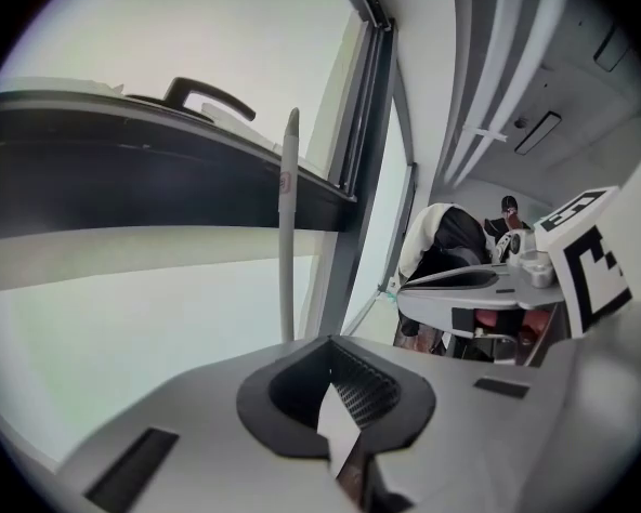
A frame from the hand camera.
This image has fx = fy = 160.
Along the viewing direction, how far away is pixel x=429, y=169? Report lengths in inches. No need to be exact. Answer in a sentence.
Its depth is about 67 in.
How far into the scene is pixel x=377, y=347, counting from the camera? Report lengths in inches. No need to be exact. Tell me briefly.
3 in, roughly.
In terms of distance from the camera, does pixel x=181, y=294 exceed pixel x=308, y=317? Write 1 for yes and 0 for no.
0
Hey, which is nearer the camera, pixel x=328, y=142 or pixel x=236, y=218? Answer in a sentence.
Pixel x=236, y=218 sits closer.
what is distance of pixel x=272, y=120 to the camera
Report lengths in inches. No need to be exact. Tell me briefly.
Looks like 10 in.
